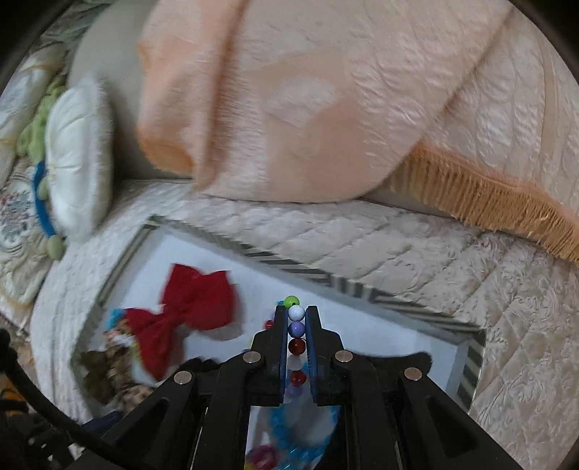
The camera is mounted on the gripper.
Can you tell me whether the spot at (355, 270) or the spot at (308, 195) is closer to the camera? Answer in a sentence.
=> For the spot at (355, 270) versus the spot at (308, 195), closer to the camera is the spot at (355, 270).
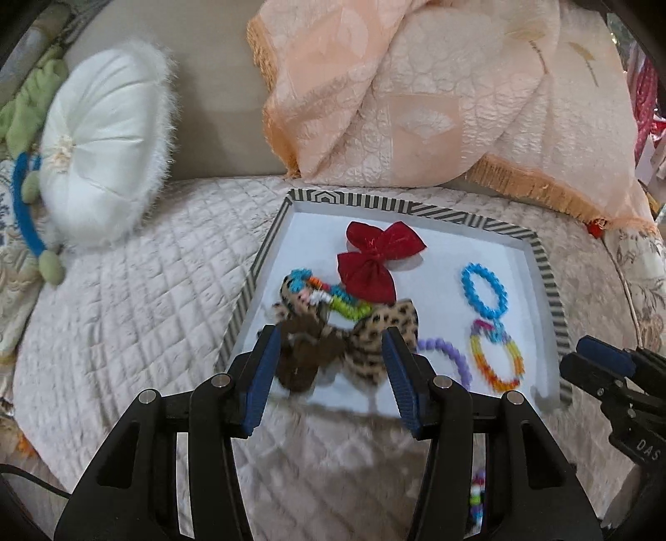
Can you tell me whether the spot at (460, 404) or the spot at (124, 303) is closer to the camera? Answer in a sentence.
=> For the spot at (460, 404) versus the spot at (124, 303), closer to the camera is the spot at (460, 404).
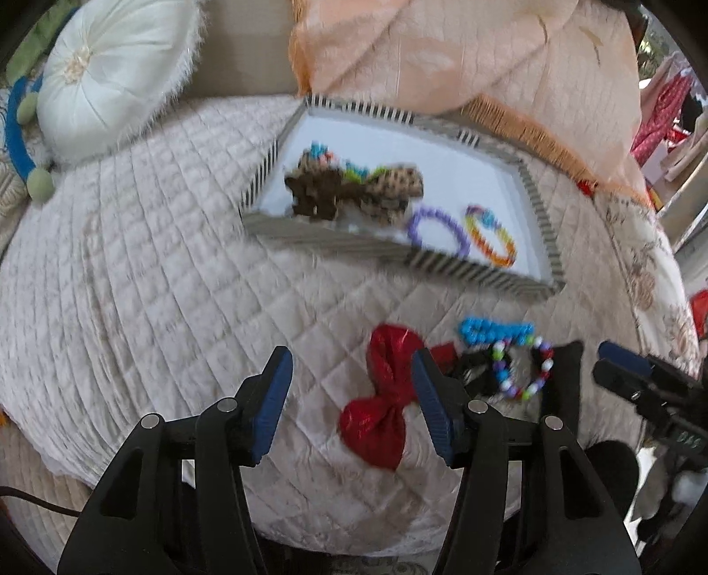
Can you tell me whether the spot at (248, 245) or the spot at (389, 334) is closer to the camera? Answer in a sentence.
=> For the spot at (248, 245) versus the spot at (389, 334), closer to the camera is the spot at (389, 334).
